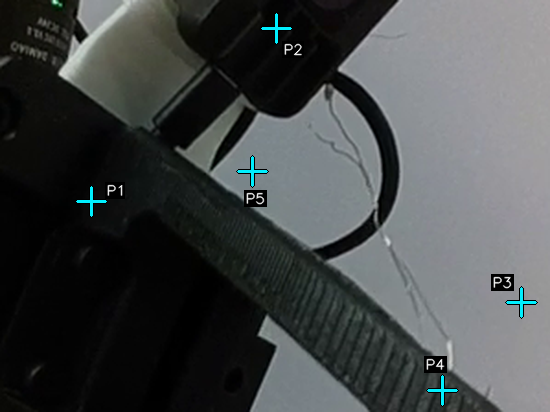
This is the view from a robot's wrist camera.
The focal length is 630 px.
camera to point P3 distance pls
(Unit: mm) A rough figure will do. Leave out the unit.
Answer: 564
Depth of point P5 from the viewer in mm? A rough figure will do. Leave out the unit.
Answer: 508
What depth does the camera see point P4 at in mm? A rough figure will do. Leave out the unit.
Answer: 71
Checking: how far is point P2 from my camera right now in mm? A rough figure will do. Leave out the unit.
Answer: 134
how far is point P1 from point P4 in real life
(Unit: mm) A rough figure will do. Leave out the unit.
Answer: 64
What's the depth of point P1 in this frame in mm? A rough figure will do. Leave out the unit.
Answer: 103
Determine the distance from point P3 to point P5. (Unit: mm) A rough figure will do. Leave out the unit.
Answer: 282
